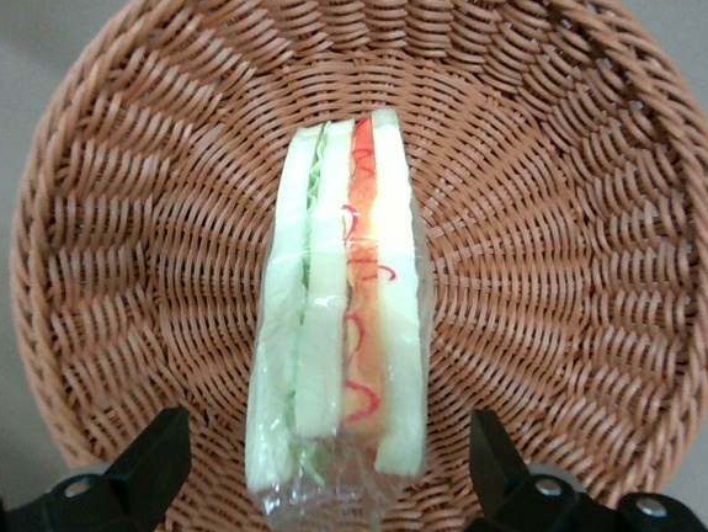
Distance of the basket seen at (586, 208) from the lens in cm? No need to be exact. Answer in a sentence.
It's about 22 cm away.
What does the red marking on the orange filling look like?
It is a thin, squiggly red line running along the filling.
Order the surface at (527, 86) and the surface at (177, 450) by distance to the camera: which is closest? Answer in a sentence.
The surface at (177, 450) is in front.
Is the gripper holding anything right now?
No, its two black fingers are apart with nothing held between them.
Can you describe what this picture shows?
A sandwich in clear plastic wrap lies in a round brown woven basket, with two black gripper fingers at the bottom of the view.
